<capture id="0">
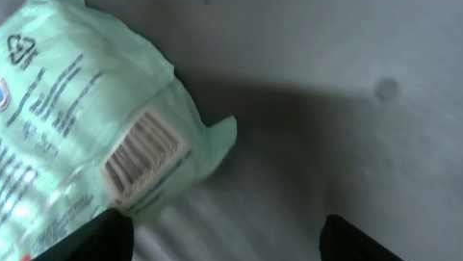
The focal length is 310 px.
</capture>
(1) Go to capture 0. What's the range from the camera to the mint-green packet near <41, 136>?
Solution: Around 9.3 cm.
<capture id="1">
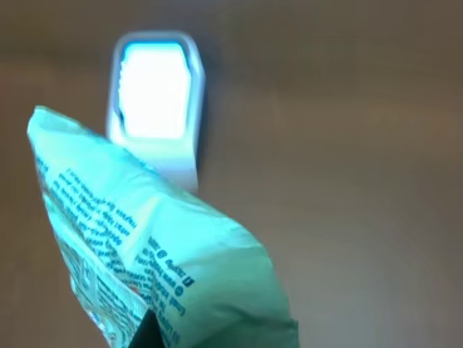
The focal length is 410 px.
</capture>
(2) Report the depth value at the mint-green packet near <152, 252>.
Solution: Around 8.4 cm.
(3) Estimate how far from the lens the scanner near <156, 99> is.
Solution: Around 39.1 cm.
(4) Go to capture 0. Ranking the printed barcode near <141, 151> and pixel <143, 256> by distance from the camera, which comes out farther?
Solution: Pixel <143, 256>.
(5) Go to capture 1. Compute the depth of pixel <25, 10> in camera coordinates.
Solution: Around 49.4 cm.
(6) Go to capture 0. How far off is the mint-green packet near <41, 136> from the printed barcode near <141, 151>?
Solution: Around 3.2 cm.
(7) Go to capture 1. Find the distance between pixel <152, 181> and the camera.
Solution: Around 9.9 cm.
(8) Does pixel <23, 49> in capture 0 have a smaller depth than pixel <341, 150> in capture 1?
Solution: Yes.
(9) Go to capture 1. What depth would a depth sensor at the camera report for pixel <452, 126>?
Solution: Around 42.0 cm.
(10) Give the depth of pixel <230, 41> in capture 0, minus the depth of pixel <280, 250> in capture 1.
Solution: -28.9 cm.
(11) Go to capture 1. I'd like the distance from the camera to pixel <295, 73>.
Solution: Around 46.8 cm.
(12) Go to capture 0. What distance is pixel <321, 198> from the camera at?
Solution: Around 10.7 cm.
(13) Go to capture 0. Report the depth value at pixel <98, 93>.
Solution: Around 8.8 cm.
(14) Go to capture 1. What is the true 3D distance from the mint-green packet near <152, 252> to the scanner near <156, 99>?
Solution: Around 32.4 cm.
